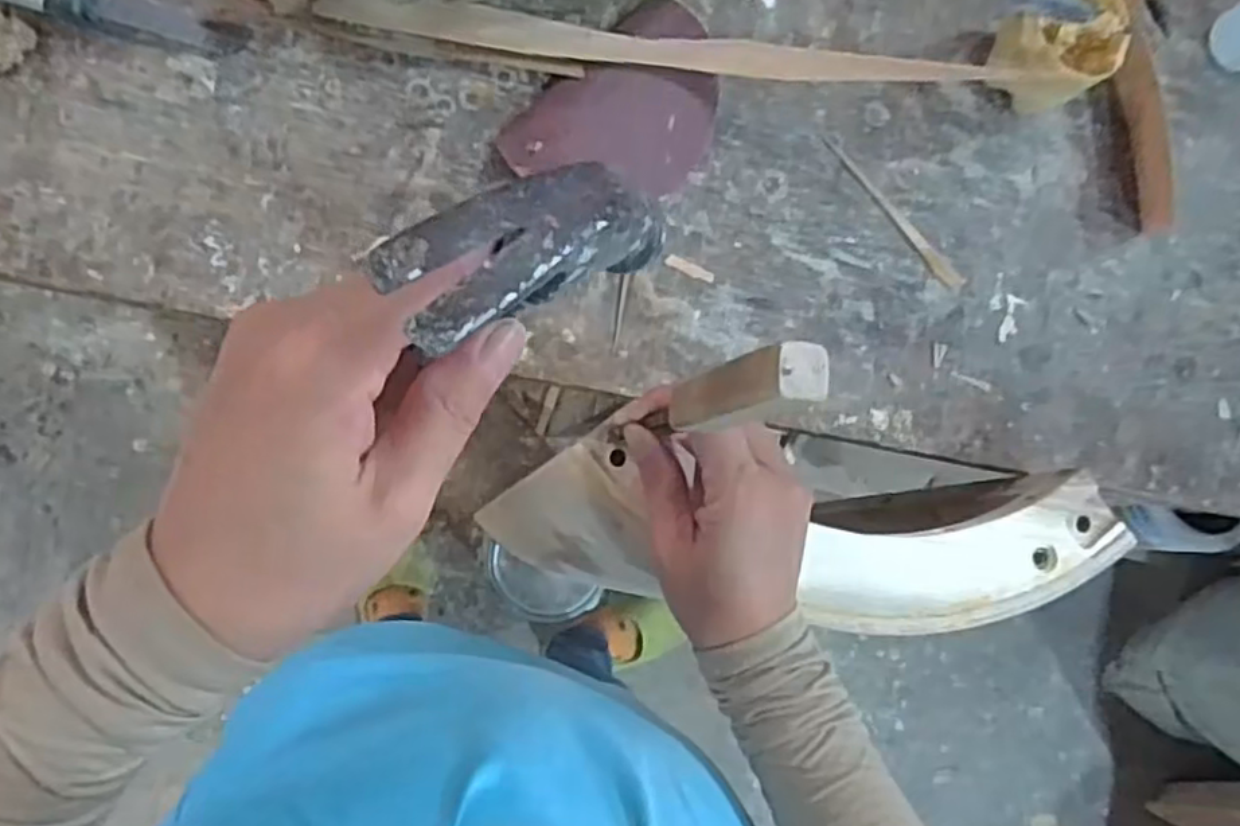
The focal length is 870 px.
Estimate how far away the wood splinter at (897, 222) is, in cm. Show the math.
Endpoints: (823, 143), (962, 289)
Physical size ~ 10.9 cm
Size in pixels = sqrt((962 - 823)**2 + (289 - 143)**2) = 202 px
Depth = focal length * physical size / size in pixels = 870 * 10.9 / 202 = 46.9 cm
